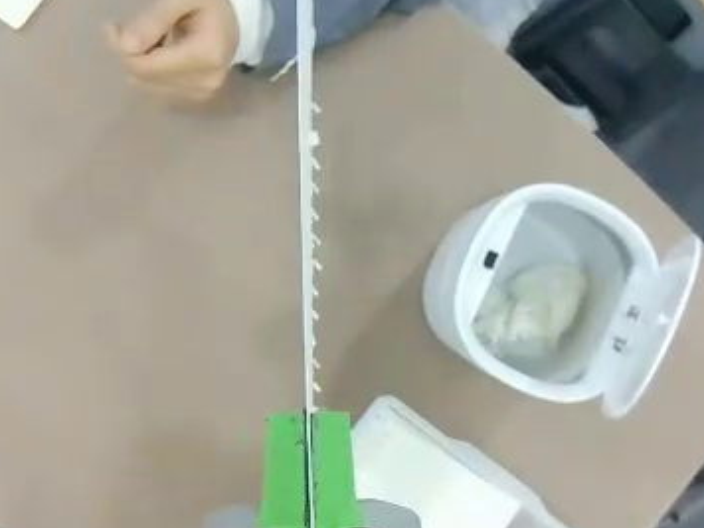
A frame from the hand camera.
Tell me if the spot at (659, 84) is beyond 90 centimeters from the camera. (Y/N) Y.
What's the distance to the crumpled white wad at (532, 309) from the camera position? A rough figure will do. 54 centimeters.
The spot at (34, 169) is how far from the camera? A rough figure will do. 55 centimeters.
Is the round white bin at (457, 269) more than 70 centimeters from where the picture was taken? (Y/N) N.
What distance separates the spot at (34, 48) from the camera? A rough figure will do. 55 centimeters.
Where along the depth axis is the spot at (538, 210), counting from the camera? A rough figure will do. 53 centimeters.
Guess how far the spot at (4, 271) is from the lens. A rough figure will do. 55 centimeters.
What is the distance between the camera and the spot at (546, 416)? A rough figure will do. 58 centimeters.
